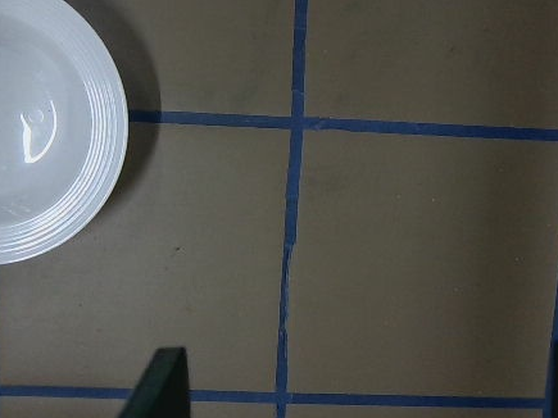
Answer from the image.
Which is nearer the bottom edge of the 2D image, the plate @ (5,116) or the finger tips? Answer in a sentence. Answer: The finger tips are nearer the bottom of the 2D image than the plate @ (5,116).
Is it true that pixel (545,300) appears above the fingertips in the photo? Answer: Yes.
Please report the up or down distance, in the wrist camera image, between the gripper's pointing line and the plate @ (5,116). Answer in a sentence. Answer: Nudge it 5.0 centimeters up.
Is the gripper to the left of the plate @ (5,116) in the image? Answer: no
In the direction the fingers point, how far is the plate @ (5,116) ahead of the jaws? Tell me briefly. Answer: Approx. 31.8 centimeters.
